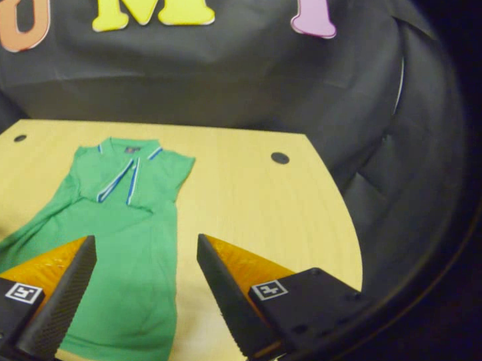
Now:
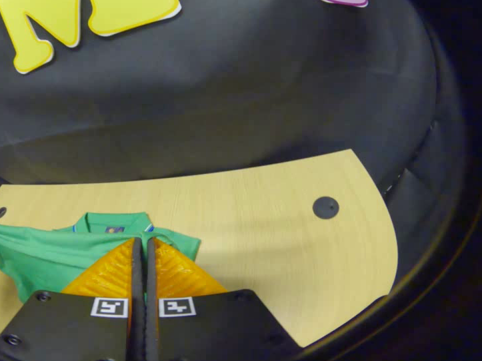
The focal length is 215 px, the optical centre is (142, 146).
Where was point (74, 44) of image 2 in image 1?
[144, 23]
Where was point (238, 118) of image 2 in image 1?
[228, 90]
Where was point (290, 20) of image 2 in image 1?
[273, 40]
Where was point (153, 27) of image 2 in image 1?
[195, 26]
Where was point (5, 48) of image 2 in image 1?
[87, 10]
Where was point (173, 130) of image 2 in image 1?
[187, 89]
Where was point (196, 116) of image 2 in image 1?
[204, 83]
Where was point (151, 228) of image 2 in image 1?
[160, 149]
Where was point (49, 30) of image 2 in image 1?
[131, 9]
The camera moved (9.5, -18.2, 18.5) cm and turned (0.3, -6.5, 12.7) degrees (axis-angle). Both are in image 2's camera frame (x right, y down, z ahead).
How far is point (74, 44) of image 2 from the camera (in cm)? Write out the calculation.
In image 1: (144, 23)
Lens distortion: too large to triangulate
Depth by eye ~ 31.8 cm
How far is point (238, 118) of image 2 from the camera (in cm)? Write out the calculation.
In image 1: (228, 90)
Lens distortion: too large to triangulate
Depth by eye ~ 35.2 cm
